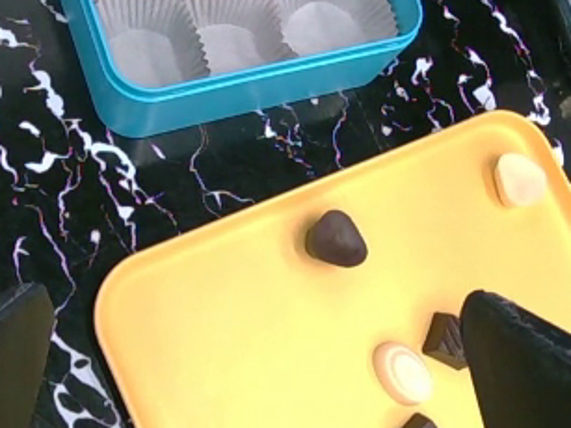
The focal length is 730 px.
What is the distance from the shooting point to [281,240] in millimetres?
408

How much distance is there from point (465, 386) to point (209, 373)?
15.2 centimetres

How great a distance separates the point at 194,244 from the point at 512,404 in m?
0.280

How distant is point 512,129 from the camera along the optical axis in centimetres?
47.4

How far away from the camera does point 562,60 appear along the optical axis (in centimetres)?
51.2

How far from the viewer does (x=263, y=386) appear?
1.261 ft

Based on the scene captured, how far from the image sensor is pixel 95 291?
0.372 m

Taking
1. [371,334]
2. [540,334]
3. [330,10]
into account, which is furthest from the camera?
[330,10]

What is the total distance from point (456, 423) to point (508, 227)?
0.126 m

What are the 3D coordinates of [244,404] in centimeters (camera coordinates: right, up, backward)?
(-2.2, -10.0, -37.9)

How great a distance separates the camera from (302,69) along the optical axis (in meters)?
0.387

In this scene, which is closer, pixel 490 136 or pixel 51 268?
pixel 51 268

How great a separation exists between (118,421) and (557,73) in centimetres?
36.9

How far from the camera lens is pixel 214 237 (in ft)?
1.290

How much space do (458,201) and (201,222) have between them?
0.162 m

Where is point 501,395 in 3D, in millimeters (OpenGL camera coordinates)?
(38, -32, -129)

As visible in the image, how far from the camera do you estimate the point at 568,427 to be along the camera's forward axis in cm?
10.2

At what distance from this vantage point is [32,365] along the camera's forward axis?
137 mm

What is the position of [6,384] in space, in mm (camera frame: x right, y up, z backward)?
(-48, -29, -123)

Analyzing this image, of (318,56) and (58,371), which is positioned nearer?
(58,371)

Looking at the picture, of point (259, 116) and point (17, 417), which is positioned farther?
point (259, 116)

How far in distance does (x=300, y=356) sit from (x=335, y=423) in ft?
0.133

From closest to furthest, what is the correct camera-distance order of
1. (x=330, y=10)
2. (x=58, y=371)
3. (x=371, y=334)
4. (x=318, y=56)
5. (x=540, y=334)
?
1. (x=540, y=334)
2. (x=58, y=371)
3. (x=318, y=56)
4. (x=371, y=334)
5. (x=330, y=10)
